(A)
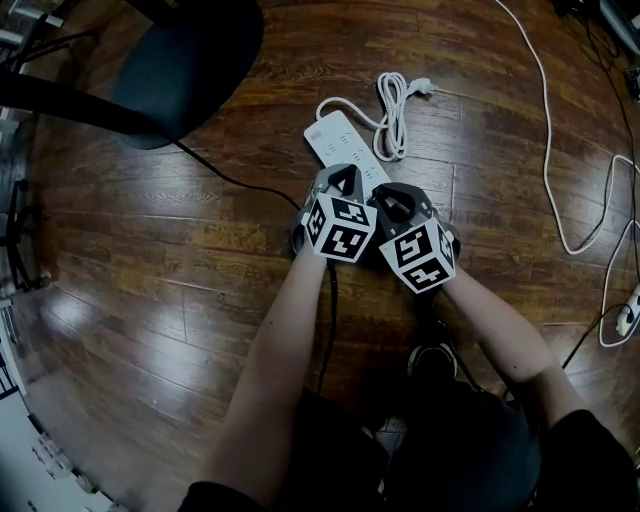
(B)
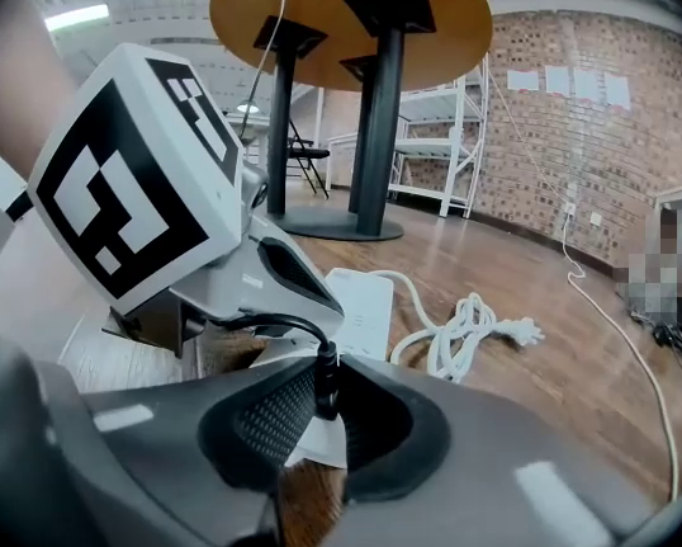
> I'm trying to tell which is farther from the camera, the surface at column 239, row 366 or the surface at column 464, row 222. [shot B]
The surface at column 464, row 222
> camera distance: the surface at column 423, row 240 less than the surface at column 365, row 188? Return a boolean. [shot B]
False
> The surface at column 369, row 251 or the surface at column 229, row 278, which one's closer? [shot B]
The surface at column 229, row 278
